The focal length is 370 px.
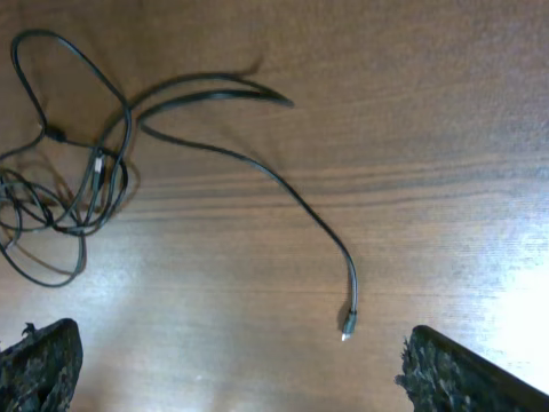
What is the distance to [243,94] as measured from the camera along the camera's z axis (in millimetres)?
249

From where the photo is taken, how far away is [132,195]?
305mm

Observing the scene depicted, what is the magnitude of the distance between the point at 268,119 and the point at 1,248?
33.4 cm

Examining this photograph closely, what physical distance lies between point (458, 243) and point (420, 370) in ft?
0.598

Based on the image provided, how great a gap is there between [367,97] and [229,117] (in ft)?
0.303

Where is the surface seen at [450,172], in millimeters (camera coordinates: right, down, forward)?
(107, -21, 235)

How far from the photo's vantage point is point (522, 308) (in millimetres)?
256

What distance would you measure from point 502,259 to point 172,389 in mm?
334

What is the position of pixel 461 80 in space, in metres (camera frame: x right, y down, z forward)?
(0.105, -0.071, 0.216)

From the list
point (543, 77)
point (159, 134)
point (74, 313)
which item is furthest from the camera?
point (74, 313)

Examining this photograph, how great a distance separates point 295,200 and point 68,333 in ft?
0.650

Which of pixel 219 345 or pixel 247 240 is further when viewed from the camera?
pixel 219 345

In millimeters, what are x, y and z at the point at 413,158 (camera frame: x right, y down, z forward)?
(86, -30, 238)

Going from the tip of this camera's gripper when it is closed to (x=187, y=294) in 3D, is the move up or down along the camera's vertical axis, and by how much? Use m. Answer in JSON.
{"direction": "down", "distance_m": 0.046}

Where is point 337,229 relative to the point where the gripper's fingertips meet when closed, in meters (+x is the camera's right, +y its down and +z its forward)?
(0.052, -0.018, 0.174)

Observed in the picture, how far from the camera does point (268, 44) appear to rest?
0.233 m

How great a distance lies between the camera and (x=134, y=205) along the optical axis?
0.309 m

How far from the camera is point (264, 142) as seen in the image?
0.258 meters

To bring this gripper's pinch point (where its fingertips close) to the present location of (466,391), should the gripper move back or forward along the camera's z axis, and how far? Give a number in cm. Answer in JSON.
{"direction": "back", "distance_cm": 2.1}

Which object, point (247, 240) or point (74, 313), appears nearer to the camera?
point (247, 240)

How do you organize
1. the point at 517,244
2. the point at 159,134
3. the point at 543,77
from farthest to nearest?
the point at 159,134
the point at 517,244
the point at 543,77

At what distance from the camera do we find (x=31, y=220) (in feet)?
1.145

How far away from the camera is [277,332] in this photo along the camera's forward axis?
0.320m

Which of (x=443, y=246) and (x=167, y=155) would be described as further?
(x=167, y=155)

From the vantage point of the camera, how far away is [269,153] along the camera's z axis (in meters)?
0.261

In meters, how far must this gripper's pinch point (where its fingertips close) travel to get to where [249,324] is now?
0.240

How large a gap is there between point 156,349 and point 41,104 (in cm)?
25.4
